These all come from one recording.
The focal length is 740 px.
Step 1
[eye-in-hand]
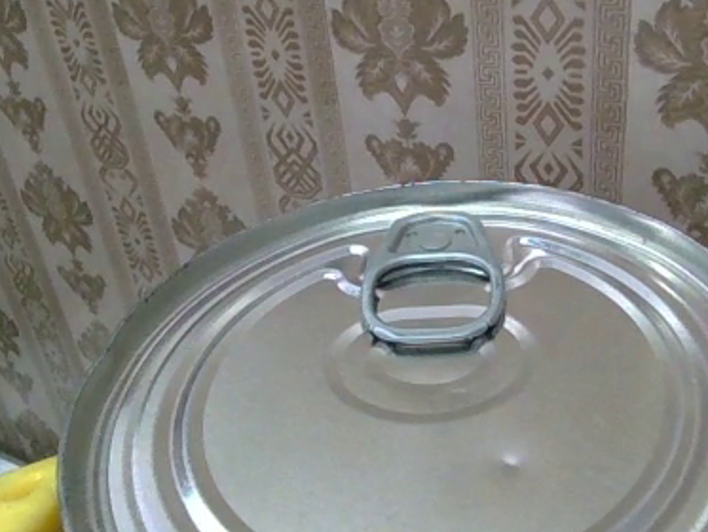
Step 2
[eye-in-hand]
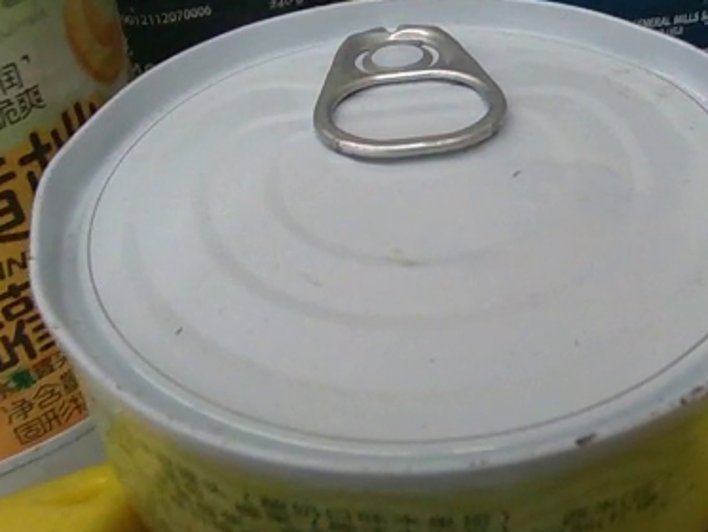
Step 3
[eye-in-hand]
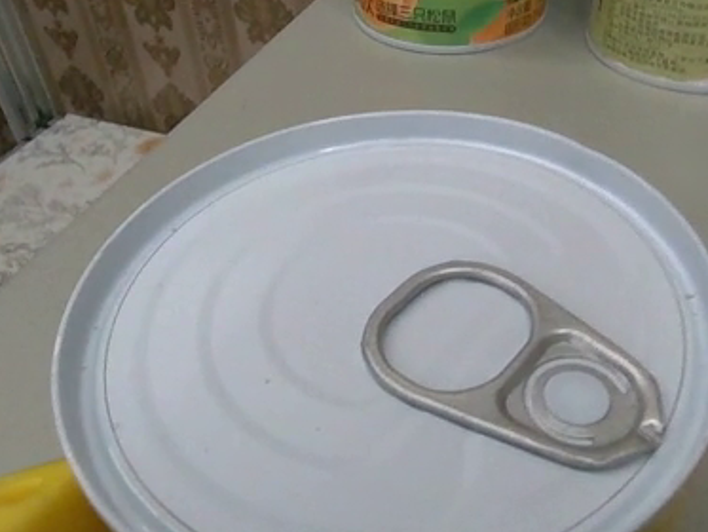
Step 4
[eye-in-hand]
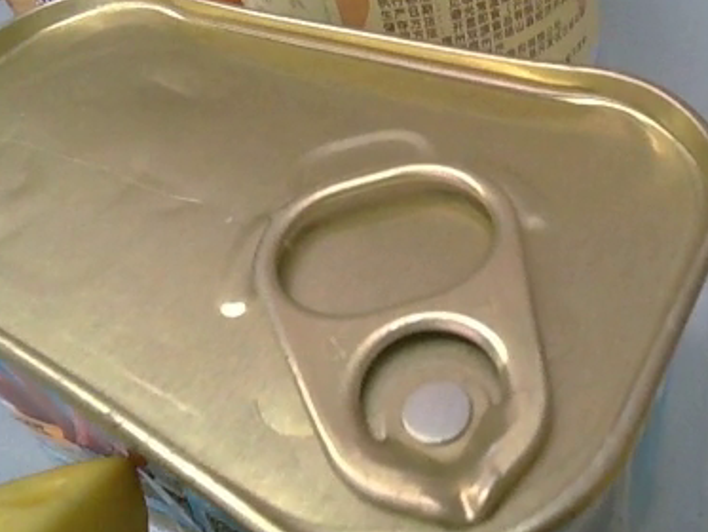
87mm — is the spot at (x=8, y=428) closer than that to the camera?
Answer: no
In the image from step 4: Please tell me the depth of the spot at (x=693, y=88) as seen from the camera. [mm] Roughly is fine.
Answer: 144mm
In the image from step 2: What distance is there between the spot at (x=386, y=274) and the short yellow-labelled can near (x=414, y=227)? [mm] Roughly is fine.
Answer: 6mm
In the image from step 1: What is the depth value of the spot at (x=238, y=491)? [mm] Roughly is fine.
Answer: 79mm
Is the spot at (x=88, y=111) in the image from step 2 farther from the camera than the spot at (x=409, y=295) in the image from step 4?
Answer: yes
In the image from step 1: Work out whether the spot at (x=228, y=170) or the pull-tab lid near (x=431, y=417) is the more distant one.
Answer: the spot at (x=228, y=170)
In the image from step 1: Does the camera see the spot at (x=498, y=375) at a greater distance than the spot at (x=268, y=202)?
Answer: no
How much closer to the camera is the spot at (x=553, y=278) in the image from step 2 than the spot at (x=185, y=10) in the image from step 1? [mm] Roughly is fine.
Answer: 327mm
